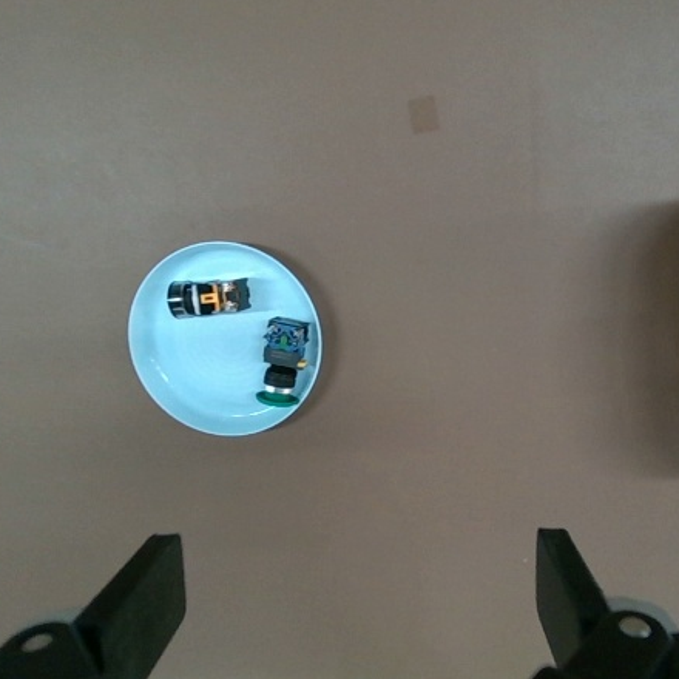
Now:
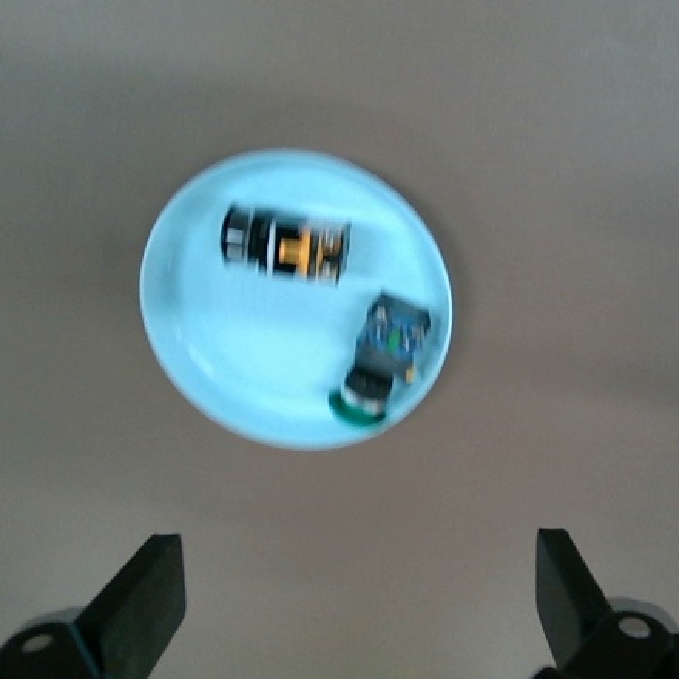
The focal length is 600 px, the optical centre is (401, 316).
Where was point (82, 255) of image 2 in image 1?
[95, 338]
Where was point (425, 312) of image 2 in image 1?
[304, 324]
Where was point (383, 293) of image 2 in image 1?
[276, 317]
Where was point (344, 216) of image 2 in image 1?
[242, 275]
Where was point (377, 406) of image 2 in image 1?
[288, 392]
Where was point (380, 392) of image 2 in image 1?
[288, 382]
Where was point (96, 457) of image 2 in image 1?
[121, 483]
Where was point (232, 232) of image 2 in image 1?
[173, 298]
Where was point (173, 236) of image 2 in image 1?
[145, 311]
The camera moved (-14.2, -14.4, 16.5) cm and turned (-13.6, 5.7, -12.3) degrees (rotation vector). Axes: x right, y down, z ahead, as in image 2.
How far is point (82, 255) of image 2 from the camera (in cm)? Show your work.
Same point in image 1: (95, 338)
Lens distortion: small
With the camera's turn undone = (95, 338) rotated by (13.6, -5.7, 12.3) degrees = (22, 112)
Parallax in y = 112 − 255 = -143 px
Pixels from centre = 112 − 316 = -204 px
Depth = (focal length × move down − pixels from centre × move ahead) / parallax = (600 × (-14.4) − (-204) × 16.5) / (-143) = (-8640 − (-3366)) / (-143) = -5274 / (-143) = 36.9 cm
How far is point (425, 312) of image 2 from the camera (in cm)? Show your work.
Same point in image 1: (304, 324)
Lens distortion: small
With the camera's turn undone = (304, 324) rotated by (13.6, -5.7, 12.3) degrees = (254, 150)
Parallax in x = 254 − 425 = -171 px
Pixels from centre = 254 − 401 = -147 px
Depth = (focal length × move right − pixels from centre × move ahead) / parallax = (600 × (-14.2) − (-147) × 16.5) / (-171) = (-8520 − (-2425.5)) / (-171) = -6094.5 / (-171) = 35.6 cm
